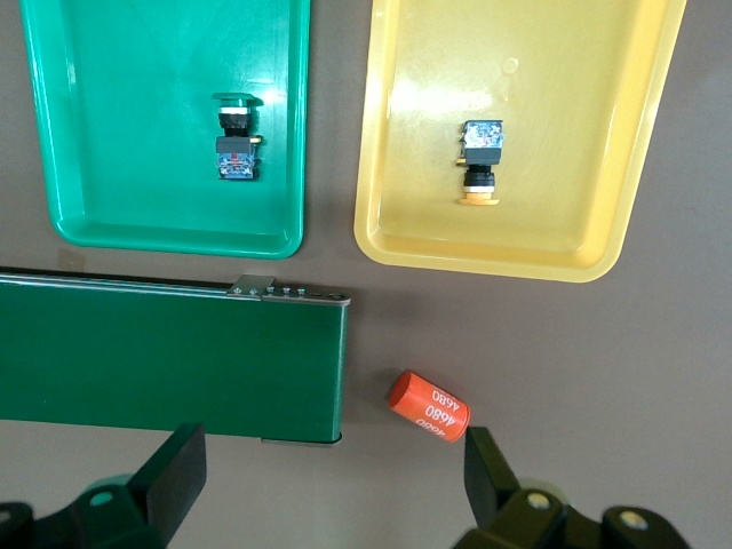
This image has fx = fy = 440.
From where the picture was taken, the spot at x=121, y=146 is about 440 millimetres away.
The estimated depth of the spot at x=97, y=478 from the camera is 553 millimetres.
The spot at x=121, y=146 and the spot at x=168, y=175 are 53 millimetres apart.
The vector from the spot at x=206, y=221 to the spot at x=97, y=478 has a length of 369 millimetres.
